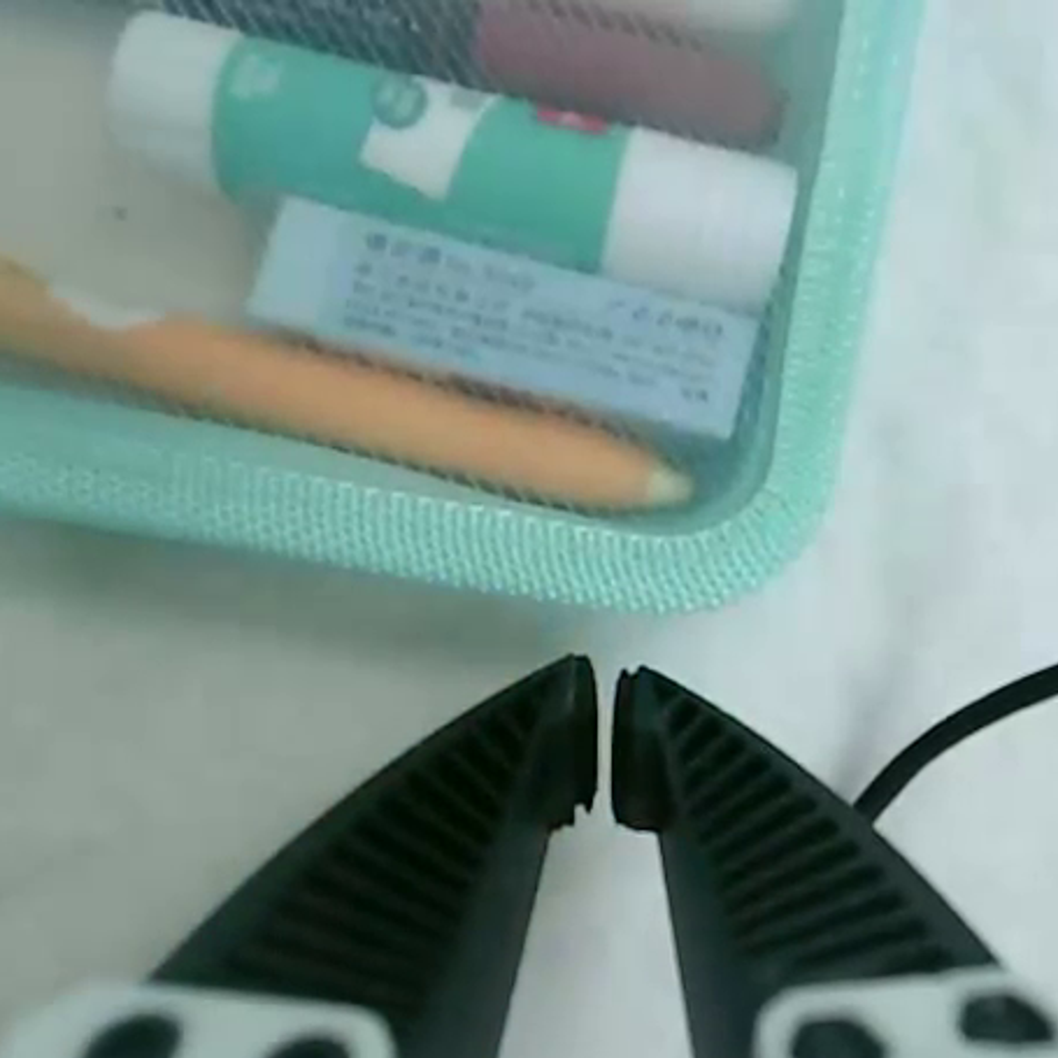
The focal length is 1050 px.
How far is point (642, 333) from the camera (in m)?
0.17
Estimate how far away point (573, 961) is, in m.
0.17
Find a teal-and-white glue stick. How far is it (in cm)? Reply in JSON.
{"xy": [440, 149], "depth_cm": 16.1}
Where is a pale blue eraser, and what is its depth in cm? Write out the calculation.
Position in the image: (510, 312)
Opposite edges: (266, 259), (742, 381)
Span in pixels = √((742 - 266)² + (381 - 259)²) = 491 px
Physical span ≈ 7.6 cm
Distance = focal length · physical span / span in pixels = 1050 · 7.6 / 491 = 16.3 cm
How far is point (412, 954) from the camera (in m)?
0.09
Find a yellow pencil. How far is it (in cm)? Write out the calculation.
Position in the image: (303, 396)
Opposite edges: (279, 432), (303, 347)
Span in pixels = √((303 - 279)² + (432 - 347)²) = 88 px
Physical span ≈ 1.4 cm
Distance = focal length · physical span / span in pixels = 1050 · 1.4 / 88 = 16.7 cm
